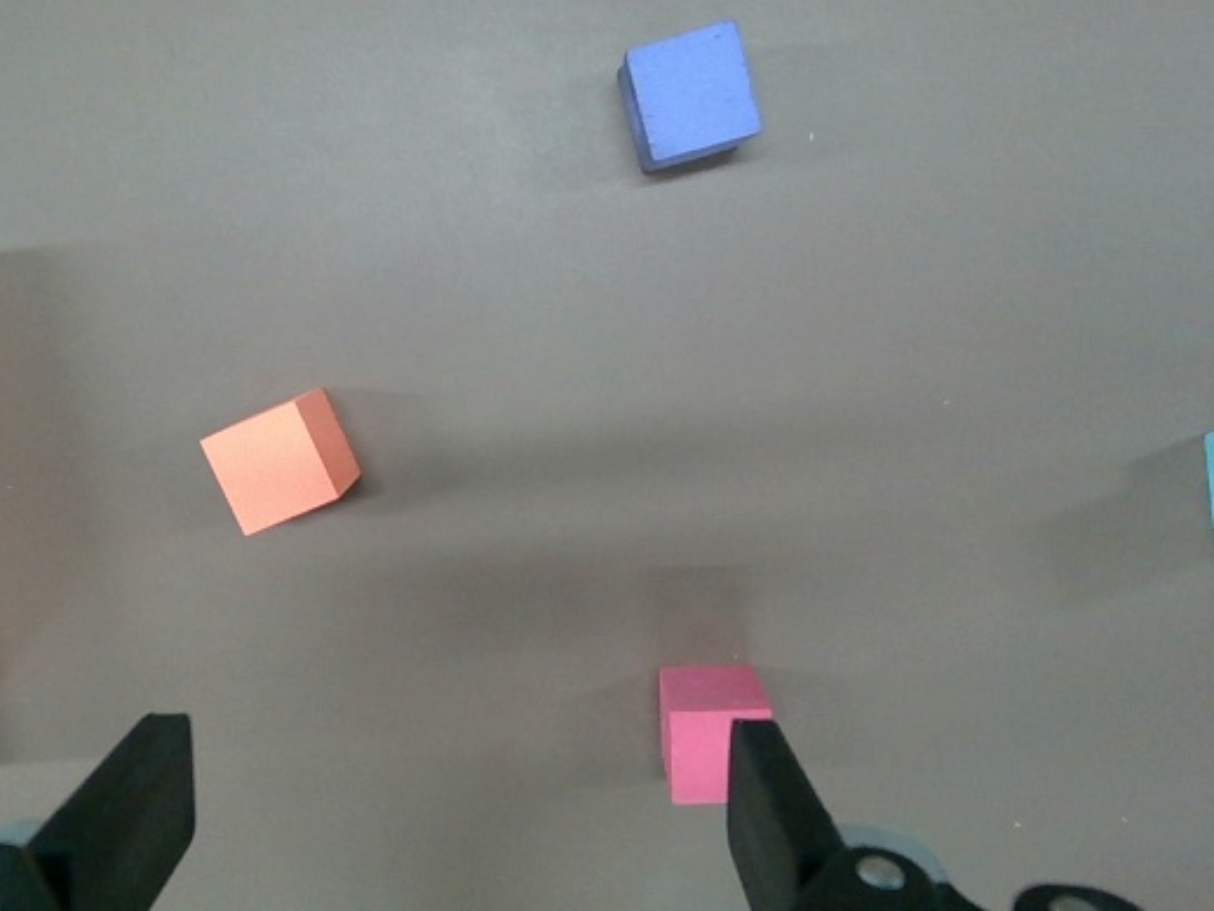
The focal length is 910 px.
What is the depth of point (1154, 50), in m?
0.512
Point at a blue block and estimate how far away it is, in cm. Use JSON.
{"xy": [689, 92], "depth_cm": 46.9}
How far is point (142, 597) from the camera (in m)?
0.588
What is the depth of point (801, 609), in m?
0.573
